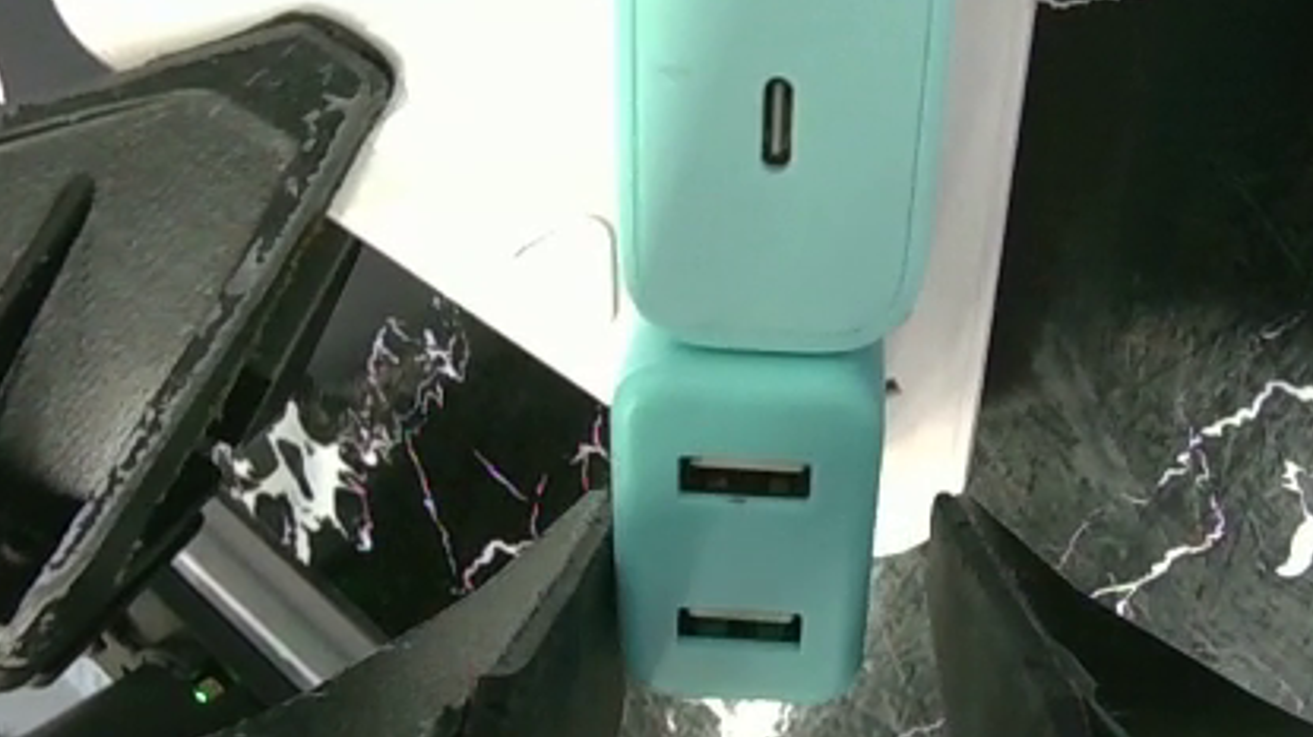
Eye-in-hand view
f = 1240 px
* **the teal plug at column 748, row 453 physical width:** 2.5 cm
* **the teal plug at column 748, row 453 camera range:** 11.5 cm
